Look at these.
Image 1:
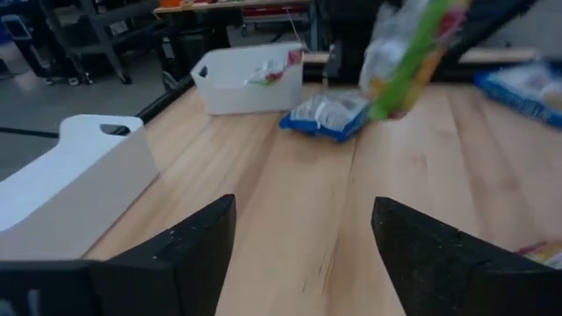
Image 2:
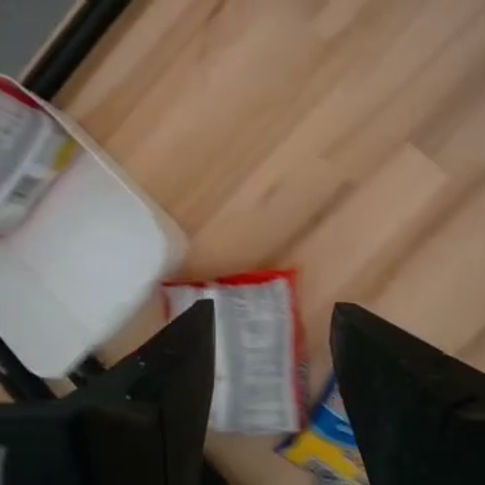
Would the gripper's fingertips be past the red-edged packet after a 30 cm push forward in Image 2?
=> yes
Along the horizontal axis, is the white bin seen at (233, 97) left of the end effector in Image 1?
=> yes
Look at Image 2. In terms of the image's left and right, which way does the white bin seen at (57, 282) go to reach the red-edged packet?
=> right
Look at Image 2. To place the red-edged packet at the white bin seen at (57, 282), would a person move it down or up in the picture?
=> up
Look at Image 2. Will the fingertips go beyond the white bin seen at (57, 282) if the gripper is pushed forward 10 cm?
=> no
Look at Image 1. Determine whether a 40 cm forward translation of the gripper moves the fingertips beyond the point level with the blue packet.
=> yes
